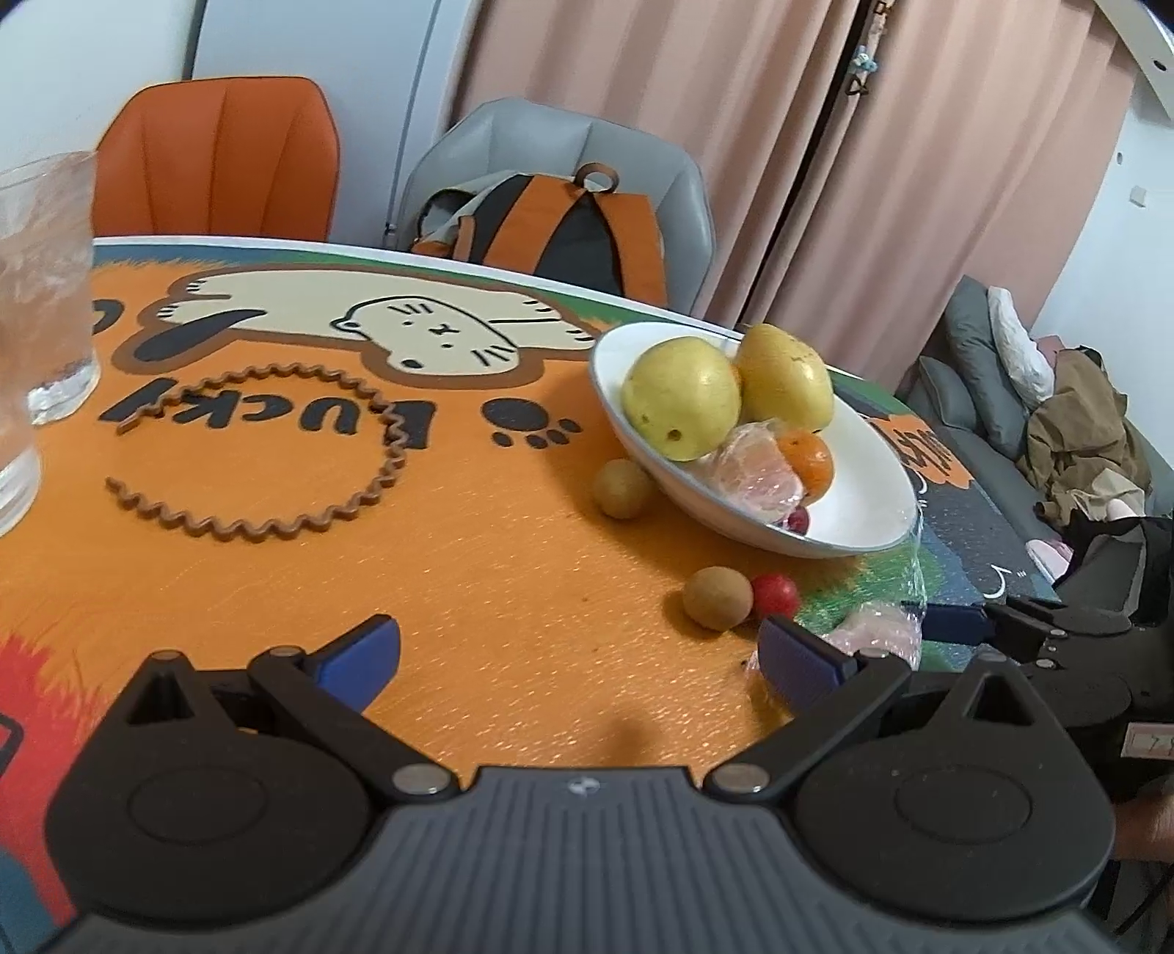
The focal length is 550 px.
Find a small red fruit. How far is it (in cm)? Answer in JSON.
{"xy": [776, 594], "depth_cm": 20.9}
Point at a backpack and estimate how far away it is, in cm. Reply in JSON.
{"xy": [580, 233], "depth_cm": 68.5}
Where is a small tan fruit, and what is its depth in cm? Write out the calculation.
Position in the image: (719, 597)
Opposite edges: (695, 621), (741, 575)
Apparent size = sqrt((741 - 695)**2 + (621 - 575)**2) = 65 px
True size ~ 2.6 cm
Depth = focal length * true size / apparent size = 550 * 2.6 / 65 = 22.0 cm
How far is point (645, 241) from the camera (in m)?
0.698
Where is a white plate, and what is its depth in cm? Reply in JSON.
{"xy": [866, 511], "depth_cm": 28.5}
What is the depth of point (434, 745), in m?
0.147
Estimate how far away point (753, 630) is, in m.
0.219
